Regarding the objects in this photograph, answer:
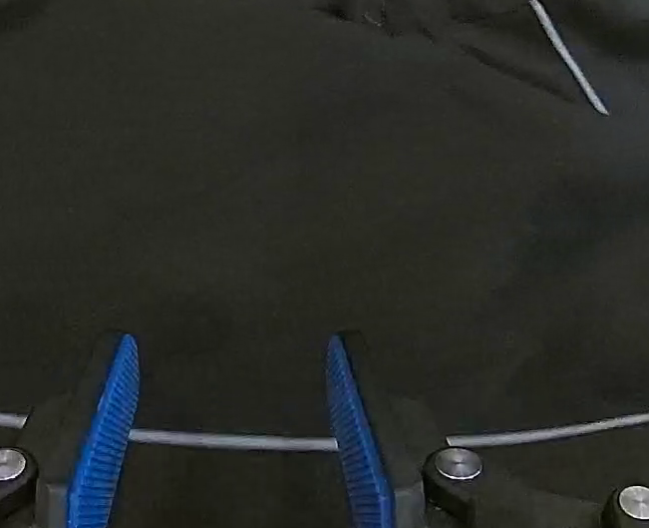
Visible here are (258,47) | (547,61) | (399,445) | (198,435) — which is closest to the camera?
(399,445)

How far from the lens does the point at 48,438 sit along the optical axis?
0.266 feet

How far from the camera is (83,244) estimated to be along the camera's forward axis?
167mm

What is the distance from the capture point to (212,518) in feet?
0.518

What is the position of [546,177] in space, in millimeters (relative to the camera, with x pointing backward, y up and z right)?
(-216, 30, 82)

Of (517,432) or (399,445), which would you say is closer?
(399,445)

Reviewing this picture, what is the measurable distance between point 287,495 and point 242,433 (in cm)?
2.2

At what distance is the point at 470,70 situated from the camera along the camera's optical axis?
216 millimetres

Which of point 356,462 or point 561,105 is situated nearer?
point 356,462

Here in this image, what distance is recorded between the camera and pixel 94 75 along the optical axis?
0.585 ft

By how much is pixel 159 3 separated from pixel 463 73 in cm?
11.2

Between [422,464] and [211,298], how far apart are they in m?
0.104

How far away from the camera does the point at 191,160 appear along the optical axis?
0.598ft

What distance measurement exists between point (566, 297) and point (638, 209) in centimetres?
5.7

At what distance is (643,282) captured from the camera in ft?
0.714

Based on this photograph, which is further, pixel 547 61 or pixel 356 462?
pixel 547 61

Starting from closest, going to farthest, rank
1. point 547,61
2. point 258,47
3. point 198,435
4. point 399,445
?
point 399,445 < point 198,435 < point 258,47 < point 547,61

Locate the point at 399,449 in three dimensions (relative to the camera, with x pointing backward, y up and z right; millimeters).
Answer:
(-87, -27, 11)

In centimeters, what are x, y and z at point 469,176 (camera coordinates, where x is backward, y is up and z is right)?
(-20.5, 2.9, 4.9)

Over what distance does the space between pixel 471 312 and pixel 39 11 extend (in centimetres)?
17.3

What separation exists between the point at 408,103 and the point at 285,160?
49mm

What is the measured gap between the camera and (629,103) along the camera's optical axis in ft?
0.794

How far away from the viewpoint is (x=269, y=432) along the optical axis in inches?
6.66
